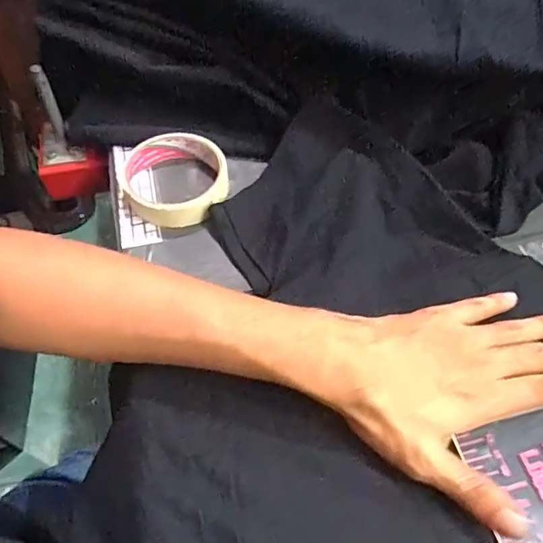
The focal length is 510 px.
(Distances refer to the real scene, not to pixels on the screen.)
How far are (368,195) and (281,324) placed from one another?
6.08 inches

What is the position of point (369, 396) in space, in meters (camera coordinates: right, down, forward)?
(0.057, 0.072, 0.297)

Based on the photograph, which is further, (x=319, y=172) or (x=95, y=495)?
(x=319, y=172)

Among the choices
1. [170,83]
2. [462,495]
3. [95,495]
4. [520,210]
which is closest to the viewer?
[462,495]

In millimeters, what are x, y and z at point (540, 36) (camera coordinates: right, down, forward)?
(196, -171, 374)

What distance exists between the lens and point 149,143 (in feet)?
1.472

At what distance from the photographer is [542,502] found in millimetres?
302

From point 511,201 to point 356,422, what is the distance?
0.752ft

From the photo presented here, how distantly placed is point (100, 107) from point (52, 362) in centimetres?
97.0

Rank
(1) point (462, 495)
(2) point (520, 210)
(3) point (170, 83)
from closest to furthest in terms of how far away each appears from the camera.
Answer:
(1) point (462, 495) → (2) point (520, 210) → (3) point (170, 83)

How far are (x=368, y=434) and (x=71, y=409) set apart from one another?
45.22 inches

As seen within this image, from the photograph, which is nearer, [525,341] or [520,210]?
[525,341]

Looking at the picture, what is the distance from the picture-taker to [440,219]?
1.363 ft

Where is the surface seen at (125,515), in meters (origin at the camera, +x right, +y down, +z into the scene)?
(-0.089, 0.149, 0.313)

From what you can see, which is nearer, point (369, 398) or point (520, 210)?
point (369, 398)

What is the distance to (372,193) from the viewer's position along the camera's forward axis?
41.4 cm

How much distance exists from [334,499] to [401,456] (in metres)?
0.049

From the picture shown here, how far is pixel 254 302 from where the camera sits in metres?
0.325

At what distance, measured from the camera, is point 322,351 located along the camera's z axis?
0.988 feet

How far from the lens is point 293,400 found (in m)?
0.339

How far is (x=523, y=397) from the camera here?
314 mm

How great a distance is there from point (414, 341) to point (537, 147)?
195 mm

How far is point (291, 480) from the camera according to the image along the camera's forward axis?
31.5 centimetres
